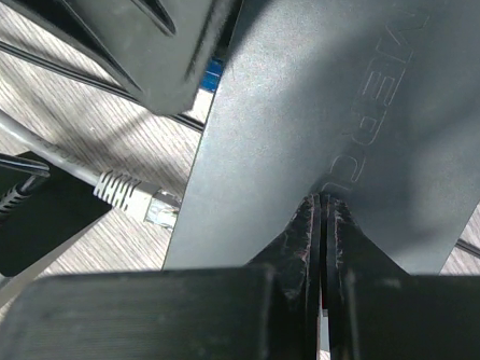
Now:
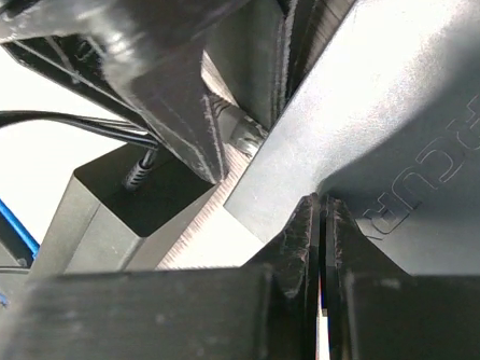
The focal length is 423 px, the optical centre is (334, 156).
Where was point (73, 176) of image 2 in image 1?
out of view
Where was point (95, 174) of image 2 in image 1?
out of view
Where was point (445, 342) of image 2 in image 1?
on the gripper
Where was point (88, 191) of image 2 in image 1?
out of view
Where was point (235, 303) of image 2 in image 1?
on the gripper
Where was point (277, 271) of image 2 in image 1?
on the gripper
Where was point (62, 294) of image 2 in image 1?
on the gripper
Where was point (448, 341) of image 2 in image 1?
on the gripper
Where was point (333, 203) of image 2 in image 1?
on the gripper
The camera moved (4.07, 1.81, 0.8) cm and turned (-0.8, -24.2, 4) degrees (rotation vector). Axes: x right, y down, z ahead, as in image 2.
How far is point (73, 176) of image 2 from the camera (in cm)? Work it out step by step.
Match in image 1: out of view, so can't triangulate
Estimated depth ≈ 15.0 cm
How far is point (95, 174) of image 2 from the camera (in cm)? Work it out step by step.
Match in image 1: out of view, so can't triangulate
Estimated depth ≈ 15.5 cm
